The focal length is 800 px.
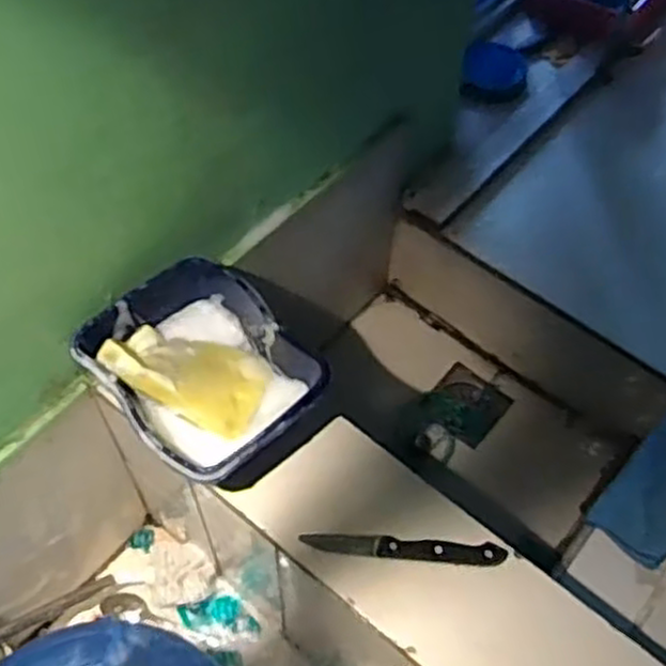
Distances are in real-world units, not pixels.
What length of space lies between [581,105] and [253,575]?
2.909 feet

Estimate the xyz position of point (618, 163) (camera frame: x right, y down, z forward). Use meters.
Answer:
(0.437, -0.259, 1.212)

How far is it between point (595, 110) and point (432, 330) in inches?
17.46

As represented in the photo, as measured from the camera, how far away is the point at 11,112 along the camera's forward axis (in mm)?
578

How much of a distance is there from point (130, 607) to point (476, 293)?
64.4 cm

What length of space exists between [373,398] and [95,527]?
430mm

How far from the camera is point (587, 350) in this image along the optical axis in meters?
1.07

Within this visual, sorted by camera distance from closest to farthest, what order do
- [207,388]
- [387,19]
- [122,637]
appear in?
[122,637] → [207,388] → [387,19]

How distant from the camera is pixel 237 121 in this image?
78.6 cm

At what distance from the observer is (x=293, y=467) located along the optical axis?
0.74 meters

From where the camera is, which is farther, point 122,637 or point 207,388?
point 207,388

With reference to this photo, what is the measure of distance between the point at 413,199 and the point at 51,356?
1.931ft

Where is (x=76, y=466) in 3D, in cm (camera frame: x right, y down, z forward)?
(-32.8, 17.1, 102.7)

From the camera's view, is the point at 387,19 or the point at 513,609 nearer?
the point at 513,609

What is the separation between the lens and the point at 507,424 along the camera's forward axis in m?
1.22

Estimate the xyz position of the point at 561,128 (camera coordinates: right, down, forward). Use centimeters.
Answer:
(35.9, -31.9, 124.6)

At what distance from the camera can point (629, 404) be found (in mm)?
1079

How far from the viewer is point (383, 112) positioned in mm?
1033

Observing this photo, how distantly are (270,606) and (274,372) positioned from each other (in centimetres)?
41.7

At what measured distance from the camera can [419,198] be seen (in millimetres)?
1141

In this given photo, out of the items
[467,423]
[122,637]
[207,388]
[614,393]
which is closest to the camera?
[122,637]

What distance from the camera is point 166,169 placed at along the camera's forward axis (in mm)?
738
